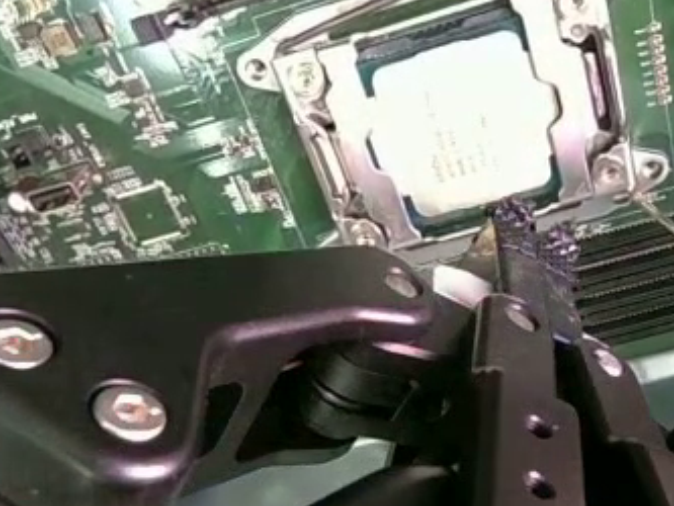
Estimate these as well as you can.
Estimate the distance that separates point [422, 79] and the cpu cover at [587, 79].
Answer:
Around 1.7in.
dist point [81, 11] to point [511, 223]?
Answer:
Around 4.9in.
Where along the depth axis is the cpu cover at [587, 79], counting from the camera?
Answer:
Around 7.9in.
How far off is point [652, 387] from whoever took this picture?
Answer:
Around 9.4in.
